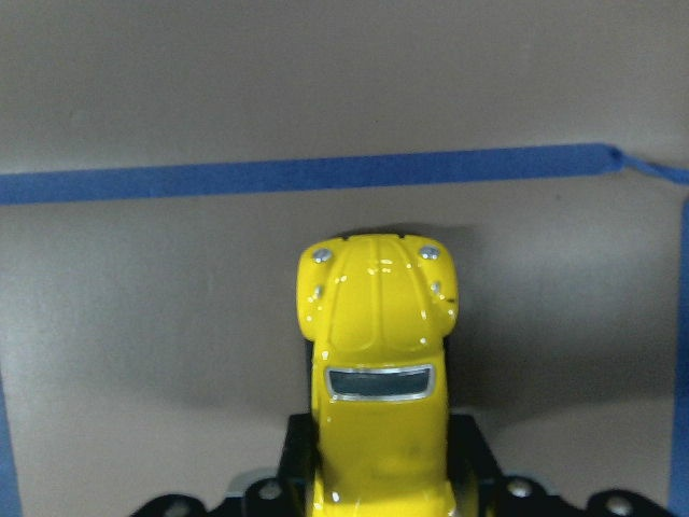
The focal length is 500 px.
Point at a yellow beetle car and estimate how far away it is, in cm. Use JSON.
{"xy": [377, 293], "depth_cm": 14.2}
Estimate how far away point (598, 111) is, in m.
0.16
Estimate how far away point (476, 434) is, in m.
0.14
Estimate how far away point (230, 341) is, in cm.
17.3
